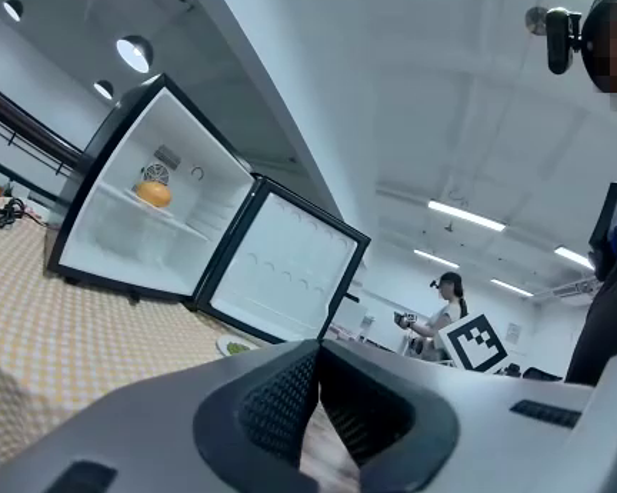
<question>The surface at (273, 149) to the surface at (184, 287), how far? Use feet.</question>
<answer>The segment joining the surface at (273, 149) and the surface at (184, 287) has a length of 12.6 feet.</answer>
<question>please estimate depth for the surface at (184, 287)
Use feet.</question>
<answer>The estimated depth of the surface at (184, 287) from the camera is 2.0 feet.</answer>
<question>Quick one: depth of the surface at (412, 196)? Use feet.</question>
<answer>The camera's distance to the surface at (412, 196) comes out to 13.2 feet.</answer>
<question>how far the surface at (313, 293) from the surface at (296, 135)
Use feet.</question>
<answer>A straight line from the surface at (313, 293) to the surface at (296, 135) would be 5.6 feet long.</answer>
